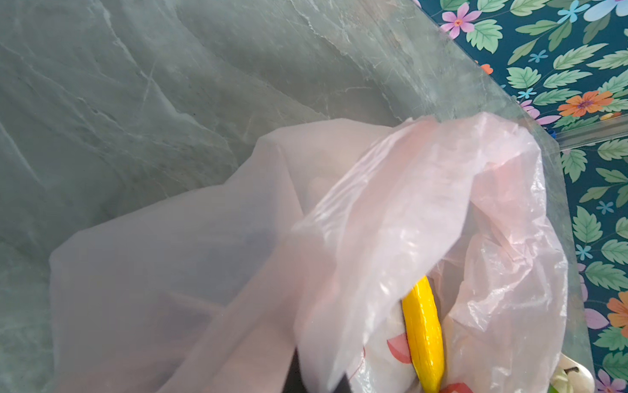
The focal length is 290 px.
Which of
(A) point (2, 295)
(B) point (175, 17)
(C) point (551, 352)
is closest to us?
(A) point (2, 295)

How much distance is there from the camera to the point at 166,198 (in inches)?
7.03

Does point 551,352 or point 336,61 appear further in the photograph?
point 336,61

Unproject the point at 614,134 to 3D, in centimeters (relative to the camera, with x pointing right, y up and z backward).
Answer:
(67.4, 13.0, -62.2)

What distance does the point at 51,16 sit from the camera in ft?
0.52

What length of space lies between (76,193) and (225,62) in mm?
124

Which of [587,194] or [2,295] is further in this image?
[587,194]

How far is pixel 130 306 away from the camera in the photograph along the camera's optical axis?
6.20 inches

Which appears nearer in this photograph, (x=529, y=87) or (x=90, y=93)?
(x=90, y=93)

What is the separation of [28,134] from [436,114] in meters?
0.39

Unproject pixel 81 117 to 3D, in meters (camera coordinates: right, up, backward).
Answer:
(-0.129, 0.041, -0.161)

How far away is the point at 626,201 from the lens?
23.37 inches

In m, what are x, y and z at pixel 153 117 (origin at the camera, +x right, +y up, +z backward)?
(-0.101, 0.047, -0.181)

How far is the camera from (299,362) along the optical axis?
0.08 metres

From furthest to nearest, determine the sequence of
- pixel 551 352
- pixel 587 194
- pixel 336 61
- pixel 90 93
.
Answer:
pixel 587 194, pixel 336 61, pixel 551 352, pixel 90 93

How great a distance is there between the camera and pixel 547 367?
0.728 ft

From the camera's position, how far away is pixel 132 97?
0.576ft

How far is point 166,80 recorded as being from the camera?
0.619 ft

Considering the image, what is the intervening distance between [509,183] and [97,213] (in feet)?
0.93

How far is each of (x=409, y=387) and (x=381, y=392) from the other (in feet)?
0.12

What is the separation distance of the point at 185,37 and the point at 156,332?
0.18 meters

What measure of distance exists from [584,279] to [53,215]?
88.0cm

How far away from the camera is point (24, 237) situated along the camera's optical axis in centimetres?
14.2
